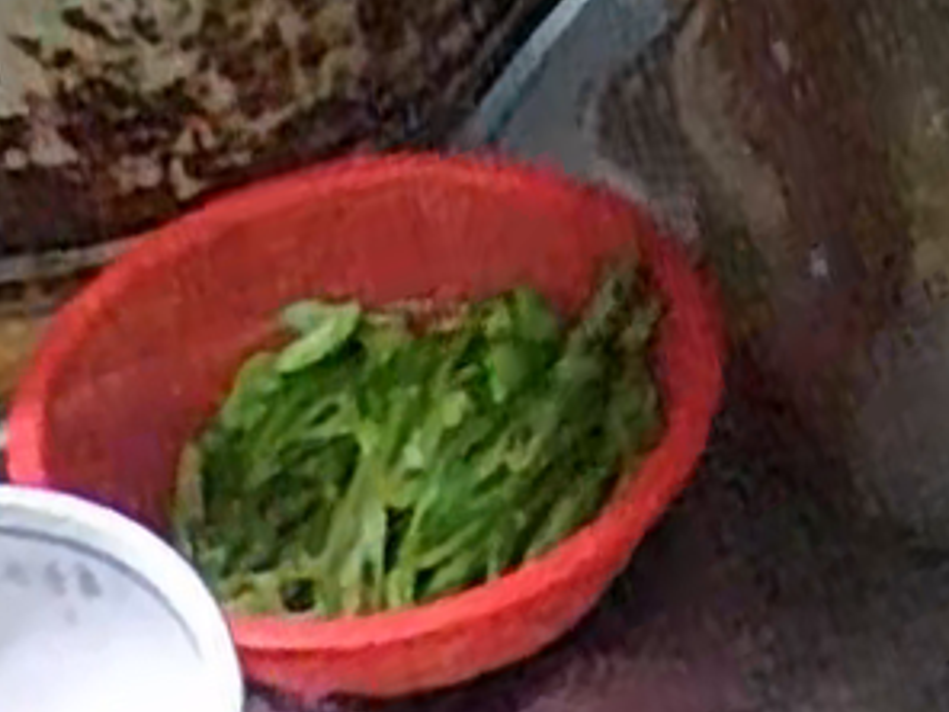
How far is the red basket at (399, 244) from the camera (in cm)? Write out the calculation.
Opposite edges: (9, 402), (721, 402)
Real size ≈ 22.1 cm
Apparent size = 721 - 9 = 712 px
Focal length ≈ 2060 px
Distance from the camera = focal length * real size / apparent size = 2060 * 22.1 / 712 = 63.9 cm
